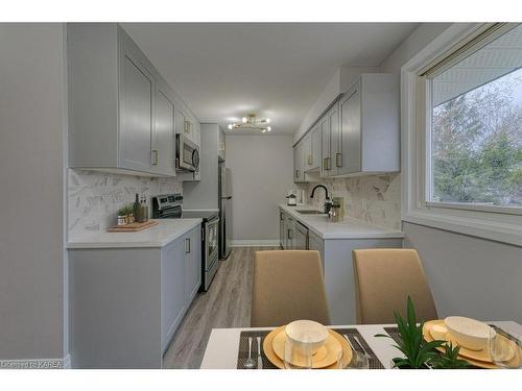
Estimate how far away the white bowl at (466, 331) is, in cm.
79.1
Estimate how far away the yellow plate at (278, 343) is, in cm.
77.7
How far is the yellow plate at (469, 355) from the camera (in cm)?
73.7
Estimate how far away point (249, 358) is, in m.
0.74
